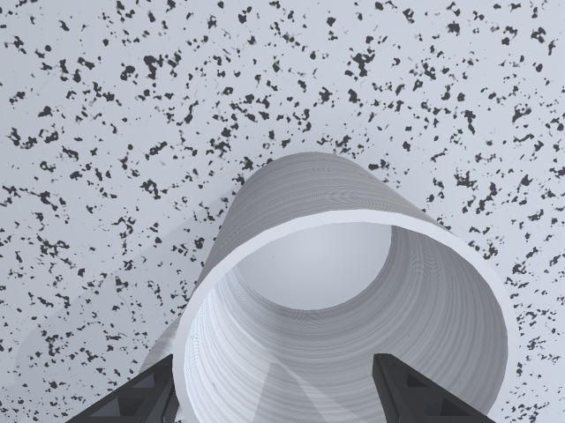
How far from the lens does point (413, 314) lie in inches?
5.90

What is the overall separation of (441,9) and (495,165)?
0.08 metres

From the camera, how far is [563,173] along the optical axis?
184mm

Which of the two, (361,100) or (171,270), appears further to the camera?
(171,270)

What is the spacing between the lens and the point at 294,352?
0.16 metres

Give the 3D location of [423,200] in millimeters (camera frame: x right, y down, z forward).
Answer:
(74, -6, 187)

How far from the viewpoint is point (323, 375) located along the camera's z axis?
0.496ft

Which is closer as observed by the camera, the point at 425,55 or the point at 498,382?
the point at 498,382

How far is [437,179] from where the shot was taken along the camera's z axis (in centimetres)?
18.3

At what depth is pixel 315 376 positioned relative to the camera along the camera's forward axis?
0.15 meters

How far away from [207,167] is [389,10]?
0.368ft

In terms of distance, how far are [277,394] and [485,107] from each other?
6.36 inches

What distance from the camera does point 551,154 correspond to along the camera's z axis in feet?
0.59

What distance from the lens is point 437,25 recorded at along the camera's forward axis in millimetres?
163

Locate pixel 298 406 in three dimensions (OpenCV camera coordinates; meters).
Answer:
(0.006, 0.074, 0.135)

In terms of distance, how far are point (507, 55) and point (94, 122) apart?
0.20 metres

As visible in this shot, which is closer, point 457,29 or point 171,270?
point 457,29

